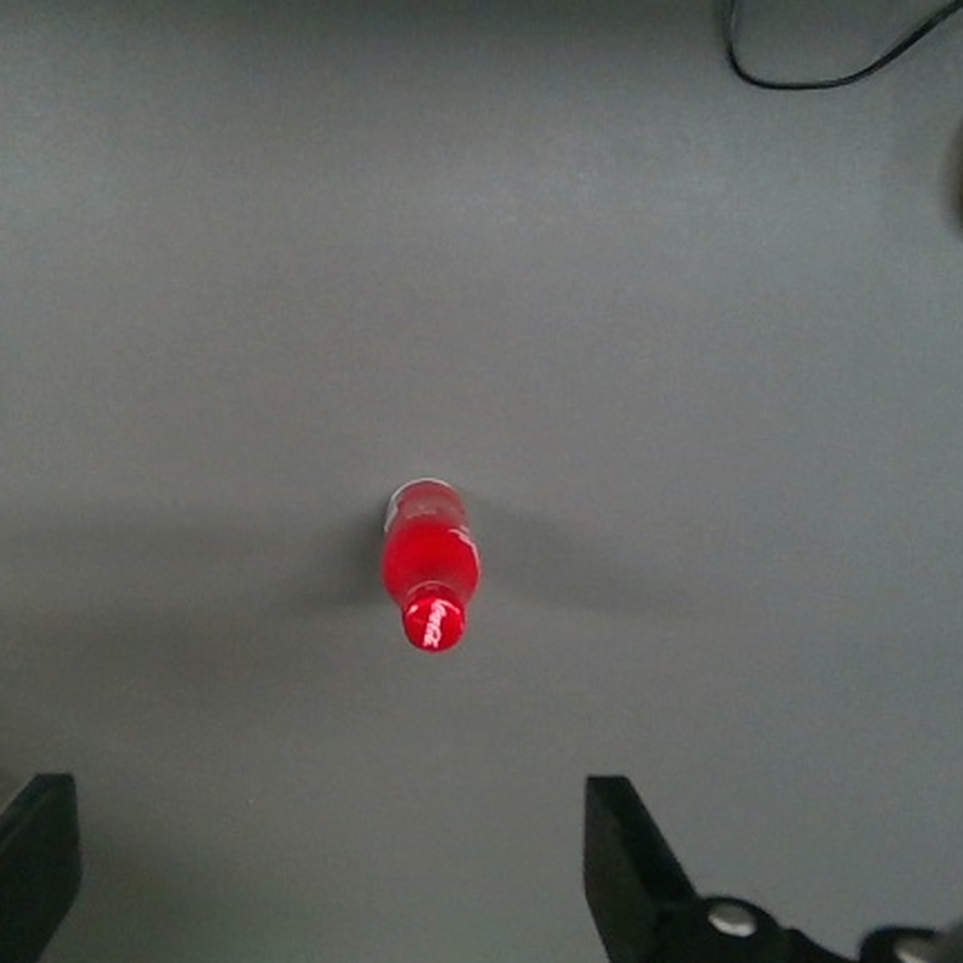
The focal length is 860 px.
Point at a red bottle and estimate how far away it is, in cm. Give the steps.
Position in the image: (432, 557)
Opposite edges: (383, 566), (479, 566)
Size in the image = 479 - 383 = 96 px
Physical size ≈ 5.1 cm
Distance = focal length * physical size / size in the image = 860 * 5.1 / 96 = 45.7 cm
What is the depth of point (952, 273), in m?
0.526
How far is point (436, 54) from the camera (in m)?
0.505
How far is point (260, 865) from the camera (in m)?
0.633
